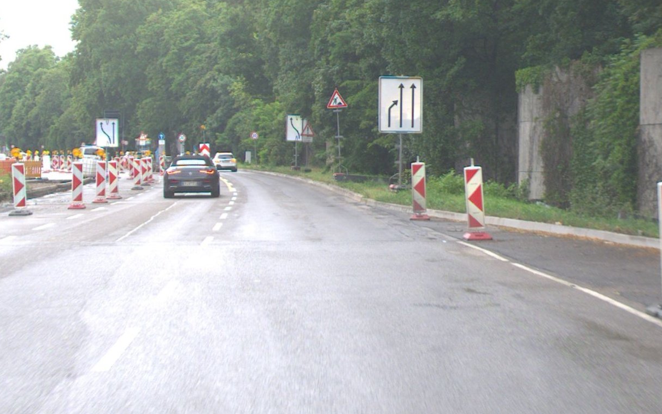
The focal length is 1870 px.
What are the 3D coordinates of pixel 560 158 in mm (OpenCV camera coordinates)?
(6412, -1339, 52258)

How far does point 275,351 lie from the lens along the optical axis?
14.4 m

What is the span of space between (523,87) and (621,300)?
158ft

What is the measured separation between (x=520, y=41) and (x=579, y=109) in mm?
21660

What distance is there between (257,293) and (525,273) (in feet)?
16.3

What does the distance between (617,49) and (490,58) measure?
18947 mm

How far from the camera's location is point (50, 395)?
11.7 m

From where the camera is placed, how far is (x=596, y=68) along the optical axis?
166 ft

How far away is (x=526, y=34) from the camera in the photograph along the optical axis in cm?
6927

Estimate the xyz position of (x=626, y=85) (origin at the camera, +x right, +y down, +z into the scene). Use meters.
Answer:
(7.58, -3.10, 47.73)

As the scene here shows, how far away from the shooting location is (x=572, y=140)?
168 feet

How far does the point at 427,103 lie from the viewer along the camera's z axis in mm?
54231

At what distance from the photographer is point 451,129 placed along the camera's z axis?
202 feet

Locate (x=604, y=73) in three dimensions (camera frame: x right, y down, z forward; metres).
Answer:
(7.37, -3.56, 50.18)

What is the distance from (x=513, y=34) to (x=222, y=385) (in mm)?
55042

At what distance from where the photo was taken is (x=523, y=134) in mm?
68835

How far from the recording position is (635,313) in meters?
18.2
